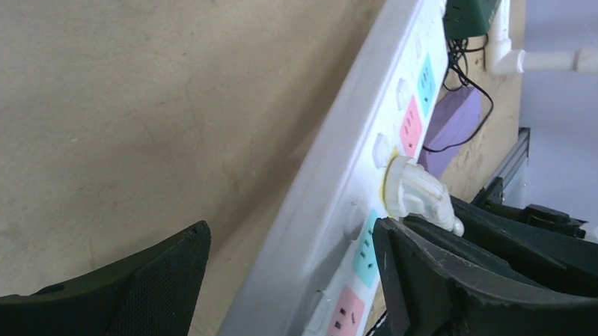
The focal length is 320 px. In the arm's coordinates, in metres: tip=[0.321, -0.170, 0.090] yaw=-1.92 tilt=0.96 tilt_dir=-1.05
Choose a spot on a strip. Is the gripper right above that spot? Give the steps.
Strip: pixel (352, 182)
Where the gripper would land: (296, 223)
Offset right in the picture ≈ 0.018 m
Offset up in the picture ≈ 0.019 m
Picture right, in the arm's axes = (cos(yaw), sin(yaw)) = (cos(-1.92), sin(-1.92)) = (-0.342, -0.940)
Picture up, in the arm's axes = (-sin(yaw), cos(yaw)) = (0.940, -0.342)
Move = offset right × picture right + offset up × picture up = 0.018 × (-0.342, -0.940) + 0.019 × (0.940, -0.342) = (0.012, -0.023) m
New position = tip + move = (0.321, -0.170) + (0.012, -0.023) = (0.333, -0.193) m
Distance to move = √(0.012² + (-0.023)²) = 0.026 m
Lined up (within 0.02 m)? 0.026 ≥ 0.02, so no
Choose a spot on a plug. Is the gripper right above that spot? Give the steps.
Plug: pixel (415, 194)
Where the gripper would land: (296, 223)
Offset right in the picture ≈ 0.066 m
Offset up in the picture ≈ 0.007 m
Picture right, in the arm's axes = (cos(yaw), sin(yaw)) = (cos(-1.92), sin(-1.92)) = (-0.342, -0.940)
Picture up, in the arm's axes = (-sin(yaw), cos(yaw)) = (0.940, -0.342)
Move = offset right × picture right + offset up × picture up = 0.066 × (-0.342, -0.940) + 0.007 × (0.940, -0.342) = (-0.016, -0.064) m
New position = tip + move = (0.321, -0.170) + (-0.016, -0.064) = (0.305, -0.234) m
Distance to move = √((-0.016)² + (-0.064)²) = 0.066 m
Lined up (within 0.02 m)? 0.066 ≥ 0.02, so no
